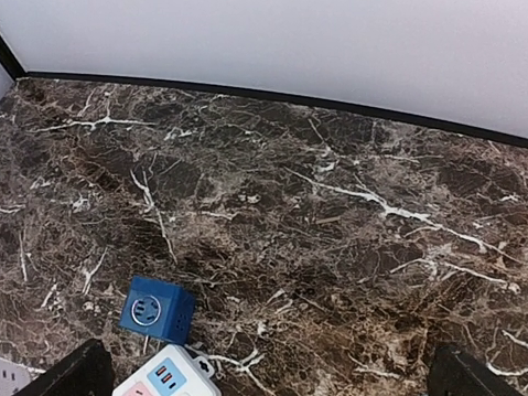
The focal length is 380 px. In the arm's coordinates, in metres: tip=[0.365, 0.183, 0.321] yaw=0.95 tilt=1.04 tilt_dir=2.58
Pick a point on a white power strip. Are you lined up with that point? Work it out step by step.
White power strip: at (169, 393)
Where the gripper would land if lowered straight down: (304, 390)
Offset right in the image ≈ -0.137 m
Offset up in the image ≈ -0.007 m
Image right, in the arm's axes = (cos(yaw), sin(yaw)) = (cos(0.95), sin(0.95)) = (0.582, 0.813)
Image up, in the arm's axes = (-sin(yaw), cos(yaw)) = (-0.813, 0.582)
Move = offset right × image right + offset up × image up = -0.137 × (0.582, 0.813) + (-0.007) × (-0.813, 0.582) = (-0.074, -0.115) m
Goal = tip + move = (0.365, 0.183) + (-0.074, -0.115) = (0.291, 0.068) m
Length of the move = √((-0.074)² + (-0.115)²) = 0.137 m
Lined up (within 0.02 m)? 0.137 ≥ 0.02, so no
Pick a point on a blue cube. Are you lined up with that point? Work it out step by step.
Blue cube: at (160, 308)
Where the gripper would land if lowered straight down: (304, 390)
Offset right in the image ≈ -0.142 m
Offset up in the image ≈ 0.079 m
Image right, in the arm's axes = (cos(yaw), sin(yaw)) = (cos(0.95), sin(0.95)) = (0.582, 0.813)
Image up, in the arm's axes = (-sin(yaw), cos(yaw)) = (-0.813, 0.582)
Move = offset right × image right + offset up × image up = -0.142 × (0.582, 0.813) + 0.079 × (-0.813, 0.582) = (-0.147, -0.069) m
Goal = tip + move = (0.365, 0.183) + (-0.147, -0.069) = (0.218, 0.114) m
Length of the move = √((-0.147)² + (-0.069)²) = 0.162 m
Lined up (within 0.02 m)? 0.162 ≥ 0.02, so no
